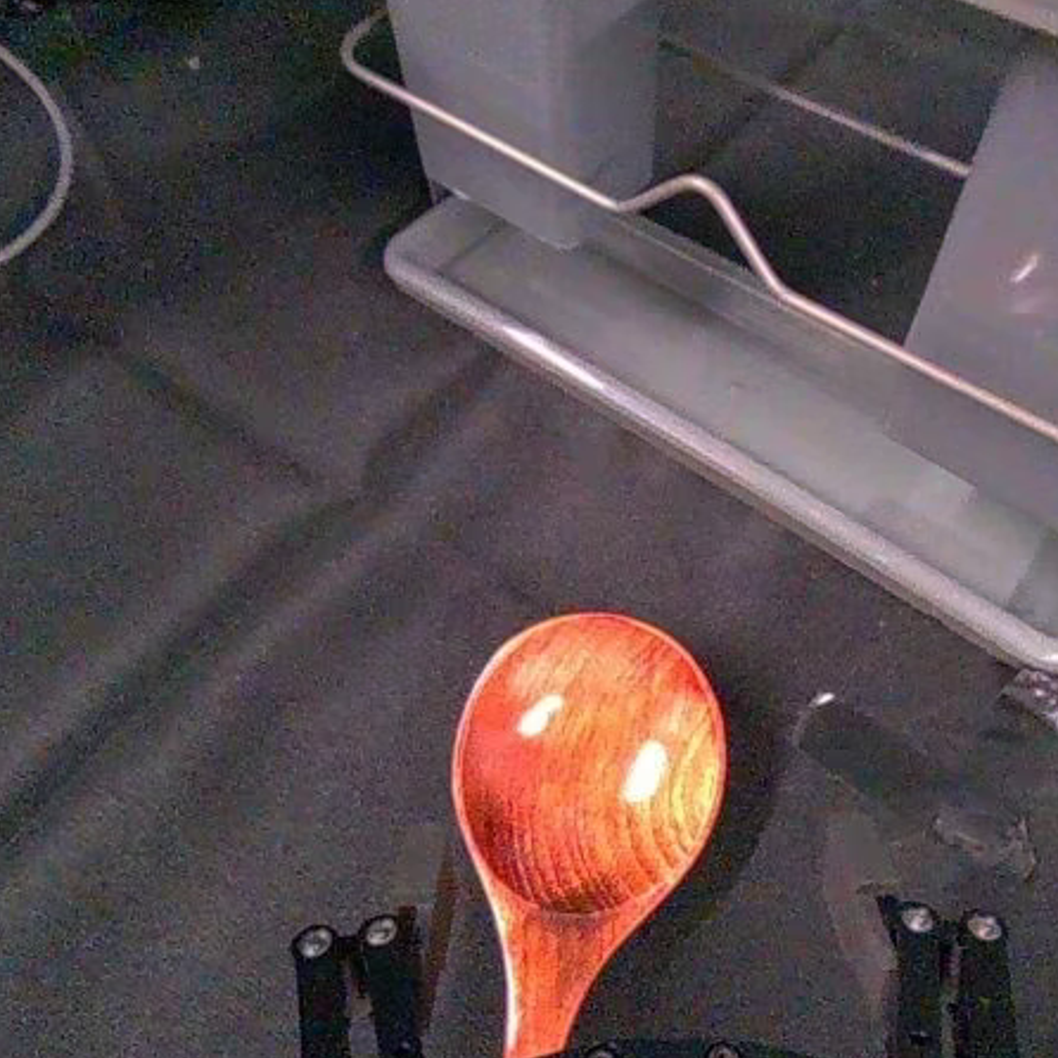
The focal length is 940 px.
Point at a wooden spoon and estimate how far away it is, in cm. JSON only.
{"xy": [591, 738], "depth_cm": 20.8}
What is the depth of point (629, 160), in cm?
25.7
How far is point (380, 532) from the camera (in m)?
0.261
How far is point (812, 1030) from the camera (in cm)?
19.8
